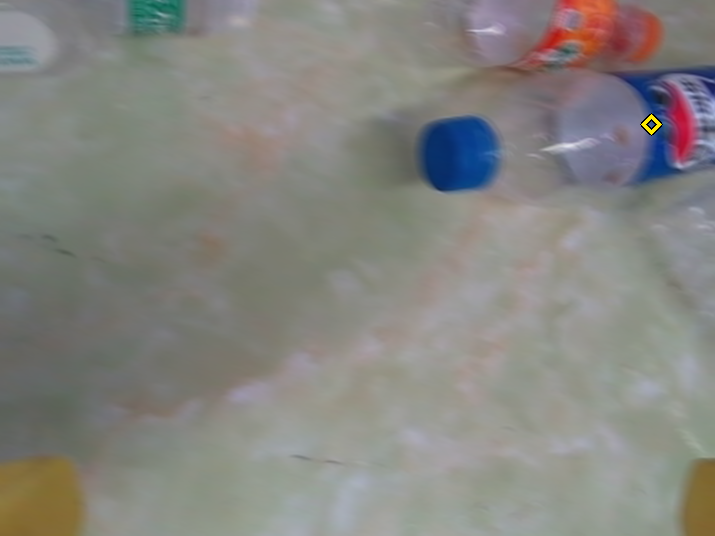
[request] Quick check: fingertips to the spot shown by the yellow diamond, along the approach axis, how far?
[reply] To be level with the spot shown by the yellow diamond, the gripper must still advance 197 millimetres.
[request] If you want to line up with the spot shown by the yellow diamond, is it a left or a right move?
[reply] The side of the gripper that the spot shown by the yellow diamond is on is the right.
